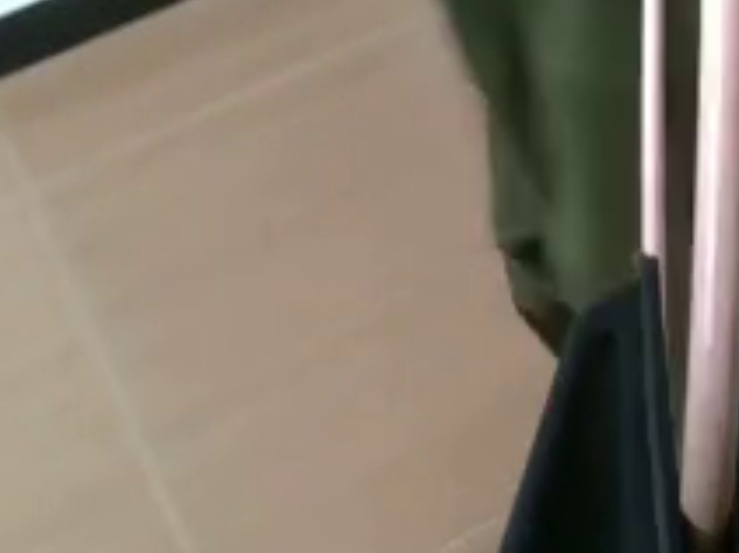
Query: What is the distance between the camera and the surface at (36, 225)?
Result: I'd say 1.64 metres.
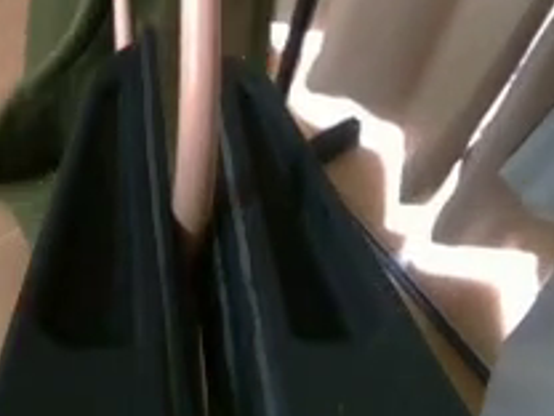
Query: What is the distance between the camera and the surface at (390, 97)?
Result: I'd say 1.18 metres.
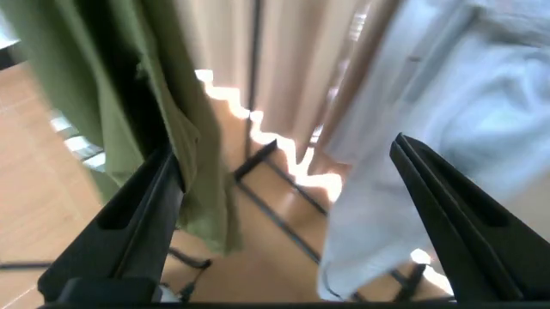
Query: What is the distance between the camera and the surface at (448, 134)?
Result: I'd say 0.26 metres.
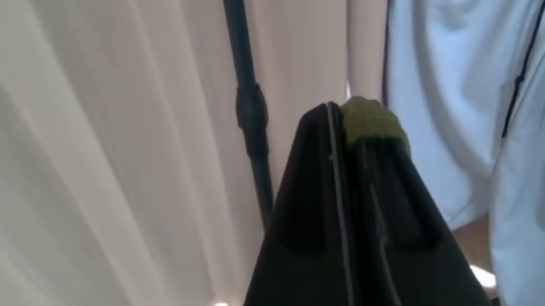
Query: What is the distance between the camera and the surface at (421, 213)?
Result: I'd say 0.08 metres.
